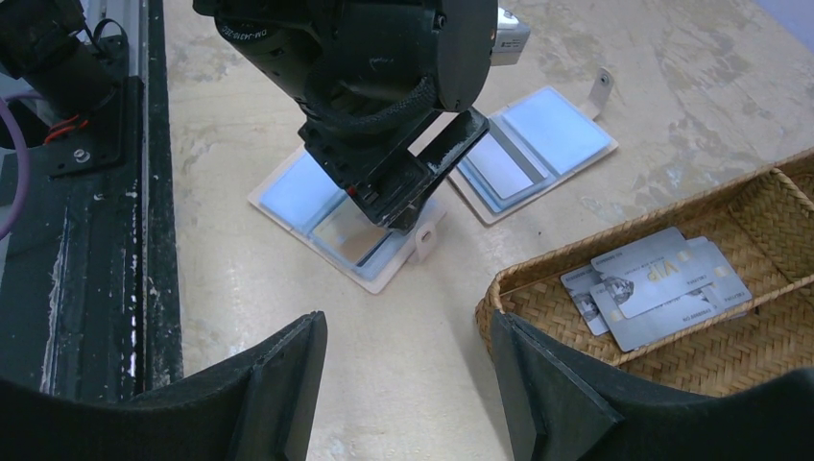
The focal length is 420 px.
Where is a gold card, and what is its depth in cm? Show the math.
Position in the image: (346, 230)
Edges: (329, 214), (371, 250)
Apparent size = √((371 − 329)² + (250 − 214)²) = 55 px
Physical size ≈ 5.2 cm
Depth = focal length × physical size / apparent size = 420 × 5.2 / 55 = 39.7 cm
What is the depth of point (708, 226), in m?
0.363
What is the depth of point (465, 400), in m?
0.307
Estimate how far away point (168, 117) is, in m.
0.450
